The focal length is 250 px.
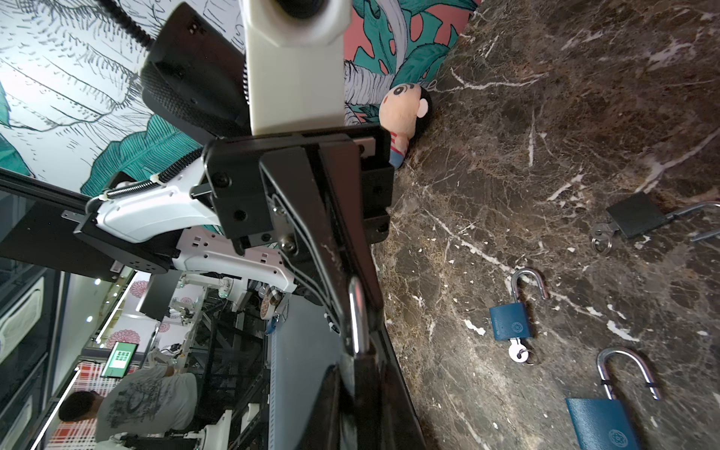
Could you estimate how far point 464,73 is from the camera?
1.637ft

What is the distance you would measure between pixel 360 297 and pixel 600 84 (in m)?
0.398

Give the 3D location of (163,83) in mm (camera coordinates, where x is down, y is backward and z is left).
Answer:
(-87, -156, 120)

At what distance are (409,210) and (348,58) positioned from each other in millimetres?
365

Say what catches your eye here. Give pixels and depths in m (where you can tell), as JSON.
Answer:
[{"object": "blue metal padlock", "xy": [510, 321], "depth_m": 0.278}, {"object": "dark marble counter", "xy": [545, 116], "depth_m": 0.334}, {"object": "key", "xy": [518, 353], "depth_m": 0.267}, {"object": "green screen", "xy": [120, 354]}]

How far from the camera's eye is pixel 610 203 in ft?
0.824

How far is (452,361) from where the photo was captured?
0.331 m

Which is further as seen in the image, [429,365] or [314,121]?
[429,365]

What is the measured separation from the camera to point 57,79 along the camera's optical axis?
19.30 inches

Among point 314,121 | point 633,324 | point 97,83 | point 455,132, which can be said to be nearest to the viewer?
point 314,121

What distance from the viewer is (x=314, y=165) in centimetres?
12.0

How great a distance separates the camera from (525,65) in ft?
1.272

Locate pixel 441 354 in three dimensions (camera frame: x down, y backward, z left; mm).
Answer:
(156, -347, -117)

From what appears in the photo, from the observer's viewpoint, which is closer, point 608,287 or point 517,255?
point 608,287

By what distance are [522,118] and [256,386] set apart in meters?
0.934

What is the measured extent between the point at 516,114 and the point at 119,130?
789 millimetres

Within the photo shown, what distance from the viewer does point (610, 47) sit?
0.298 m

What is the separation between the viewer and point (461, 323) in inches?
13.30
